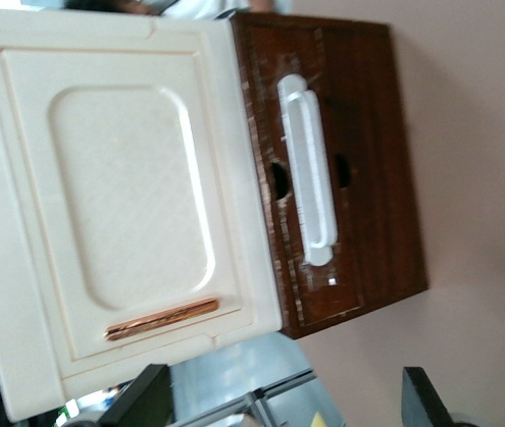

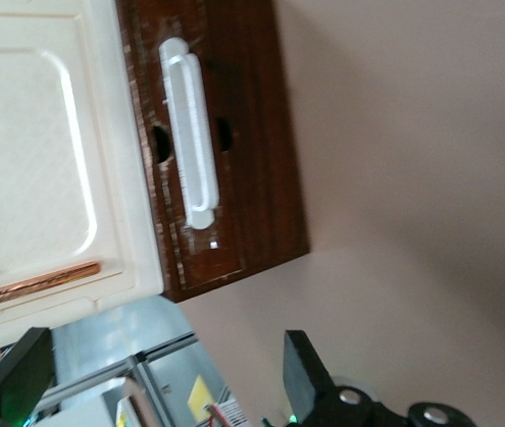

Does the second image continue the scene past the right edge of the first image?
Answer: yes
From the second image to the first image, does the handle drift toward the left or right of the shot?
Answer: right
